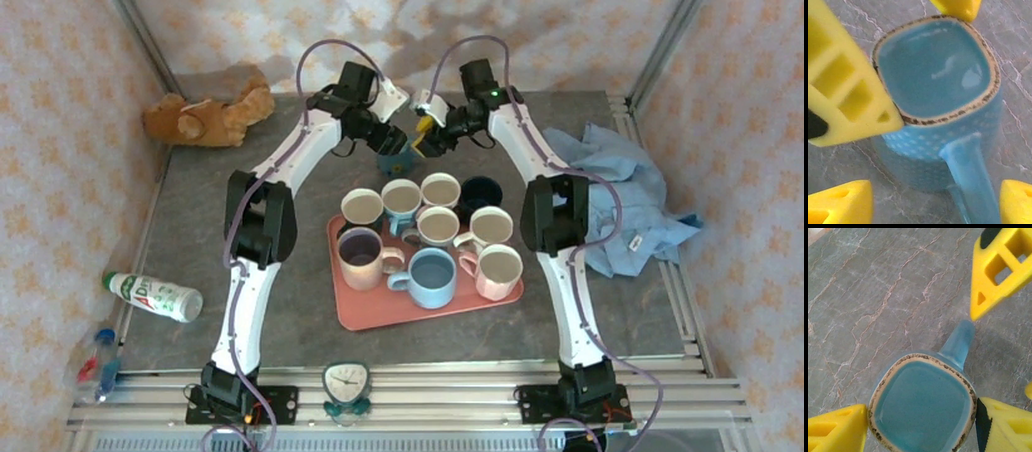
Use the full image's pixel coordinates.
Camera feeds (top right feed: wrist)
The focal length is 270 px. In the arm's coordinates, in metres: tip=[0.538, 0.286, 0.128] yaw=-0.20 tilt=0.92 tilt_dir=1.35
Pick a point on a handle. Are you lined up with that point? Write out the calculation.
Handle: pixel (971, 190)
Spot straight below the gripper: (932, 209)
Error right in the image ≈ 0.015 m
Error up in the image ≈ 0.004 m
Image right, in the arm's axes = (cos(yaw), sin(yaw)) = (cos(-0.20), sin(-0.20)) = (0.980, -0.199)
Image up, in the arm's axes = (-sin(yaw), cos(yaw)) = (0.199, 0.980)
Move = error right × image right + error up × image up = 0.015 × (0.980, -0.199) + 0.004 × (0.199, 0.980) = (0.015, 0.001) m
Goal = tip + move = (0.538, 0.286) + (0.015, 0.001) = (0.553, 0.287) m
Distance to move = √(0.015² + 0.001²) = 0.015 m
Lined up (within 0.02 m)? 0.015 < 0.02, so yes
